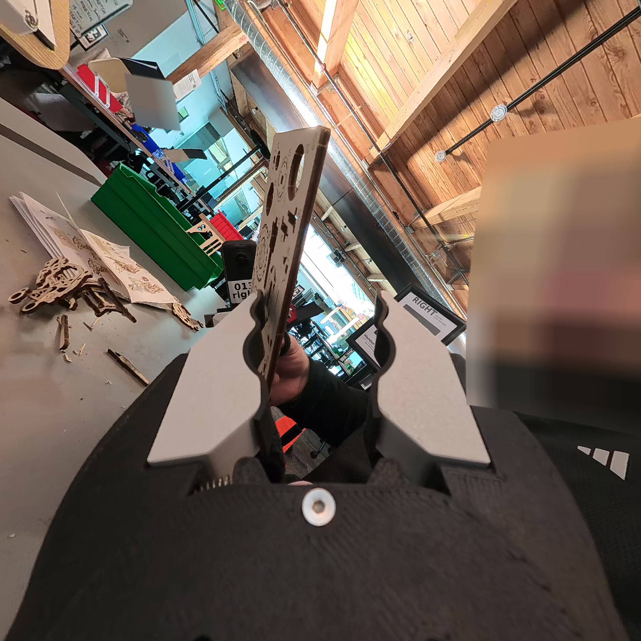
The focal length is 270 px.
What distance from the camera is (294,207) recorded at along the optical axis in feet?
0.405

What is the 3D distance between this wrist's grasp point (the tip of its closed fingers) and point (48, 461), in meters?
0.211

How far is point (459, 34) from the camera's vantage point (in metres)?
2.002

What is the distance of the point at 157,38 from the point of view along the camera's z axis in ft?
16.303

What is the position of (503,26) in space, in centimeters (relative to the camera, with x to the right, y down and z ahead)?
(141.7, -227.2, 208.1)

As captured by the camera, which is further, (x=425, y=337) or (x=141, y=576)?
(x=425, y=337)

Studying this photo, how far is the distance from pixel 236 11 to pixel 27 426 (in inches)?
204.07

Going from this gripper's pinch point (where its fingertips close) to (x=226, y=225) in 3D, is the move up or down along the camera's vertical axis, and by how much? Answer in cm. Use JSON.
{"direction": "up", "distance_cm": 64.9}

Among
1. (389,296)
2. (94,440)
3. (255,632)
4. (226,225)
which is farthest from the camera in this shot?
(226,225)

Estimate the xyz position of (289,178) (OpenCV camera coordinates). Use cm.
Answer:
(-1.5, -7.0, 13.2)

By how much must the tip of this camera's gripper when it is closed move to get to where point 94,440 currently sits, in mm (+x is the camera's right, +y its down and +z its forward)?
(-179, 110, 61)

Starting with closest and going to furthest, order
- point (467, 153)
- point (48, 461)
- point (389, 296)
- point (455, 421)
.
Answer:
point (455, 421) < point (389, 296) < point (48, 461) < point (467, 153)

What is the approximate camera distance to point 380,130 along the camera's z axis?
12.932 ft

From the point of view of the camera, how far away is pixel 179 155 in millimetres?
3314

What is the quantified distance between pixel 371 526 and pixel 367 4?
14.285ft

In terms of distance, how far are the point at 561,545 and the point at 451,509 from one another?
0.065ft

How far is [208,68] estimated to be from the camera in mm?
3821

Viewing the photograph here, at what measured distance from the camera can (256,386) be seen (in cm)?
7.8

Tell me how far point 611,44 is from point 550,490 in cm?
303.7

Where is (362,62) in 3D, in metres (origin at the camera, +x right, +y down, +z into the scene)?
(0.521, -3.231, 3.373)

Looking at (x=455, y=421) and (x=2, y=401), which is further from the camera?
(x=2, y=401)

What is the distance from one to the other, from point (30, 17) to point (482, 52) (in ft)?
10.870

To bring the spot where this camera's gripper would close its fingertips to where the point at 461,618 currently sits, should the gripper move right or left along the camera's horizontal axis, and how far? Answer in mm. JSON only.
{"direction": "right", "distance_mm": 20}

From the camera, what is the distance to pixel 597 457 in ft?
0.694

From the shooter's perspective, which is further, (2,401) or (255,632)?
(2,401)

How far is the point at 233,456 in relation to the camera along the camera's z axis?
0.066 meters

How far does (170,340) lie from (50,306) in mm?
164
